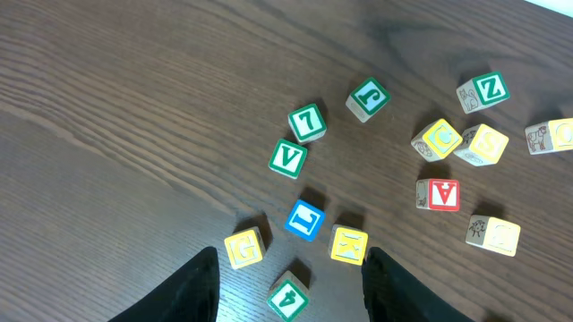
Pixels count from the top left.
A graduated filter darkens the photo progressively toward its top edge. Which of the blue cube at (303, 224) or the green cube at (307, 123) gets darkened more? the green cube
If you stuck a marker halfway between the green cube at (307, 123) and the yellow block at (490, 141), which side of the marker would the yellow block at (490, 141) be on, left or right? right
If columns are counted from the image's left edge, is the blue cube at (303, 224)'s column number minus the yellow block at (490, 141)'s negative or positive? negative
